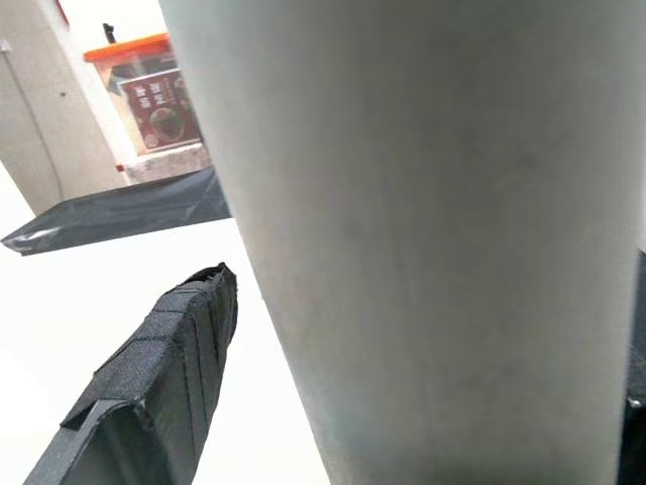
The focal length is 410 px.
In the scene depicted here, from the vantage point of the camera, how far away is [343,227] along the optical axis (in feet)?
0.153

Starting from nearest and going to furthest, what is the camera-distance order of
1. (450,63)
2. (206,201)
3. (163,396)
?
(450,63), (163,396), (206,201)

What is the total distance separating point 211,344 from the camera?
0.267 ft

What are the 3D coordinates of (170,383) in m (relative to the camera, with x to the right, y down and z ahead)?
(-0.024, 0.023, 0.063)

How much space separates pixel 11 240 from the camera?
0.614m

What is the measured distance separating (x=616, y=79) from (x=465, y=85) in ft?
0.055

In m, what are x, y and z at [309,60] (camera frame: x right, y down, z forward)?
(-0.001, -0.017, 0.039)

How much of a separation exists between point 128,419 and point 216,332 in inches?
1.14

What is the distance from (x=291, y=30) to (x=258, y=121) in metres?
0.010

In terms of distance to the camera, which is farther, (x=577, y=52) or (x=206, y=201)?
(x=206, y=201)

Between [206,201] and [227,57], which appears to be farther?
[206,201]

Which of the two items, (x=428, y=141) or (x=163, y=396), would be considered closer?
(x=428, y=141)

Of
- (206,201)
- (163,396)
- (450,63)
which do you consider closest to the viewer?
(450,63)

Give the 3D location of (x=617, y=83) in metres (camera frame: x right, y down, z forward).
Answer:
(0.030, -0.016, 0.041)

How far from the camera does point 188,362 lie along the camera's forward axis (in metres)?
0.069

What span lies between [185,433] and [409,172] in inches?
2.21

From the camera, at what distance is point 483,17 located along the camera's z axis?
0.036m

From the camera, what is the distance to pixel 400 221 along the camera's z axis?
0.044 meters

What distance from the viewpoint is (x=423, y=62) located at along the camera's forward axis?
0.037m

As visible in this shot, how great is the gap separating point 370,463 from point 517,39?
6.1 centimetres

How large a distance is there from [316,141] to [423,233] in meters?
0.015

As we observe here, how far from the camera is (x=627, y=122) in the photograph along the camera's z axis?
4.3 centimetres

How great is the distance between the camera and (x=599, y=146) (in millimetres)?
43
